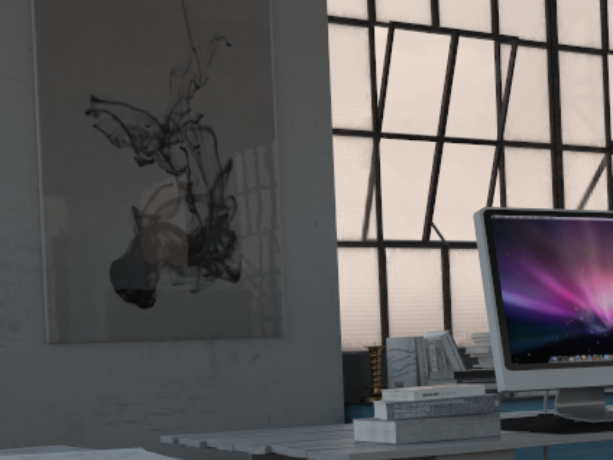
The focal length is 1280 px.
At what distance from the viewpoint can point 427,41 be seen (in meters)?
5.32

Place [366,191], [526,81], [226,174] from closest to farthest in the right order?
[226,174]
[366,191]
[526,81]

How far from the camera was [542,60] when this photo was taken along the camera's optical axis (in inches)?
226

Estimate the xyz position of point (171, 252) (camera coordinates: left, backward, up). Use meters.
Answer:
(0.46, -4.53, -0.08)

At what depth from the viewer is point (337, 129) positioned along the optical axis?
5241 mm

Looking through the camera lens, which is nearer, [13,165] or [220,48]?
[13,165]

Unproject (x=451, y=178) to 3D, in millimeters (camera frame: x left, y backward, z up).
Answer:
(-625, -5538, 222)

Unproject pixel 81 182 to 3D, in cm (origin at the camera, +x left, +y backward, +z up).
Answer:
(74, -442, 15)

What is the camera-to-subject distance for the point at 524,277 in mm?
3250

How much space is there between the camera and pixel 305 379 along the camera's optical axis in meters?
4.72

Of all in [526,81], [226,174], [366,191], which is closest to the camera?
[226,174]

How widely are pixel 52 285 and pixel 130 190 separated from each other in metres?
0.42

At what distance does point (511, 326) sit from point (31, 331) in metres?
1.80

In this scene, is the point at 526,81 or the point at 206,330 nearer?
the point at 206,330

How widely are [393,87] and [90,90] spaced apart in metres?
1.36

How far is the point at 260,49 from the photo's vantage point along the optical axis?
4767mm

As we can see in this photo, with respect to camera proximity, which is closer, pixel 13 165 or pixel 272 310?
pixel 13 165

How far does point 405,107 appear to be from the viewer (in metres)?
5.36

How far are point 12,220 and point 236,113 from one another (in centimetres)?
88

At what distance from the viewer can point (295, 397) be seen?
4.69 metres

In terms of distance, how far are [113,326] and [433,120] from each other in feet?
5.70

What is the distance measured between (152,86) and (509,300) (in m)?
1.83

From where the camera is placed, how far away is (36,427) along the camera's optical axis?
428 centimetres
